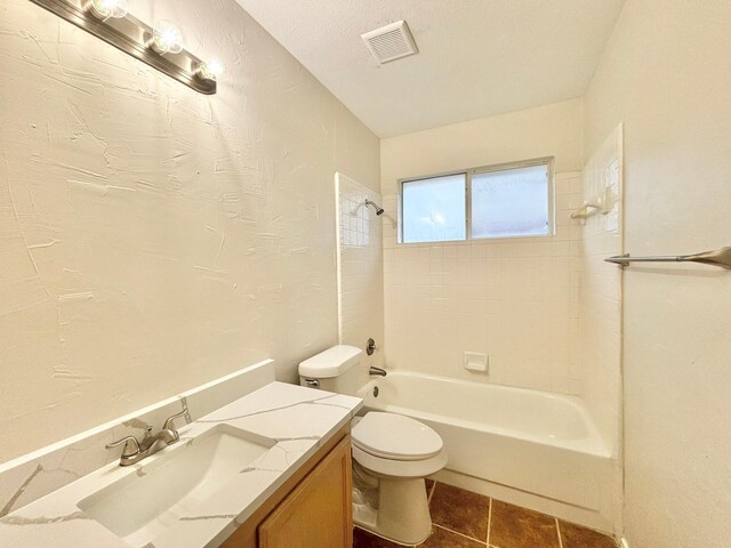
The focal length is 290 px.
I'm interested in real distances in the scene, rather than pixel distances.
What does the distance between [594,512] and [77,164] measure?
250cm

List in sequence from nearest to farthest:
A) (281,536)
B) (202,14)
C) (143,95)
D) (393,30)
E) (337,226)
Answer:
(281,536)
(143,95)
(202,14)
(393,30)
(337,226)

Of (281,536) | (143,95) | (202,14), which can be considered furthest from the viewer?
(202,14)

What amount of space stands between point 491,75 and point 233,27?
1.41 meters

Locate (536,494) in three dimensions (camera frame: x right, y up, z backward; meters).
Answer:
(0.92, -1.19, -1.58)

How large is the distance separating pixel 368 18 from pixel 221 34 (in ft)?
2.07

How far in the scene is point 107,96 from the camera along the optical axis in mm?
820

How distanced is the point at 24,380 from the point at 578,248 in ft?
8.74

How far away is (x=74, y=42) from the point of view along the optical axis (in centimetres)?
76

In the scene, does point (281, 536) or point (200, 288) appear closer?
point (281, 536)

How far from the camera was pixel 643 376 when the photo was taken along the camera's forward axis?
44.6 inches

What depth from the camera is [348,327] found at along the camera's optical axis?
2025 mm

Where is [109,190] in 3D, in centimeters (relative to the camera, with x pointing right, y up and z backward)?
(-72, 24, -82)

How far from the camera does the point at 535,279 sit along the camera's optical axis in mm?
2143

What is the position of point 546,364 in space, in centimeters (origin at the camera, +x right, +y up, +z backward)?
(131, -66, -212)

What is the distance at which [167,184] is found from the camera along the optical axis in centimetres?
97

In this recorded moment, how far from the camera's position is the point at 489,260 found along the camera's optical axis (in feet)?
7.43

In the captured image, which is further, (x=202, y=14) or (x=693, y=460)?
(x=202, y=14)

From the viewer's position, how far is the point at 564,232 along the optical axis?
2.07 m

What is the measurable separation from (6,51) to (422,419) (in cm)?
214

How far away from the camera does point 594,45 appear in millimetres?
1501

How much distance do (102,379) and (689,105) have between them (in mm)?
1830

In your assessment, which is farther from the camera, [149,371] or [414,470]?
[414,470]
